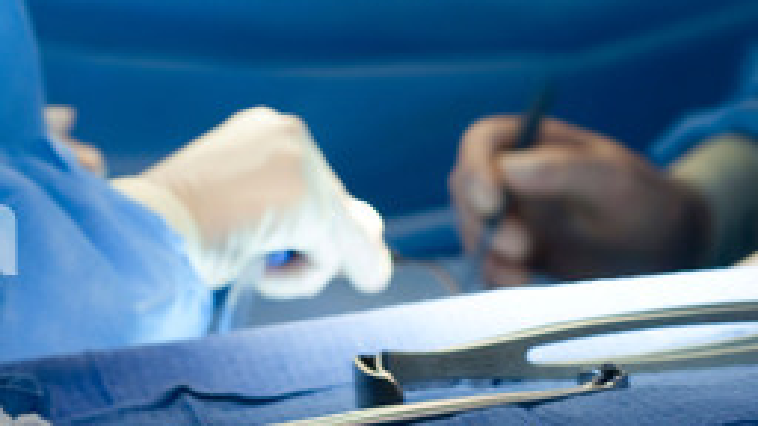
depth to the white latex glove located at 265,208 (millimetres): 1197
estimated width of the white latex glove located at 265,208 (millimetres): 92
d(the white latex glove located at 265,208, the stainless steel tool located at 368,421) (millimetres): 230
the stainless steel tool located at 368,421 depth value (millimetres): 982
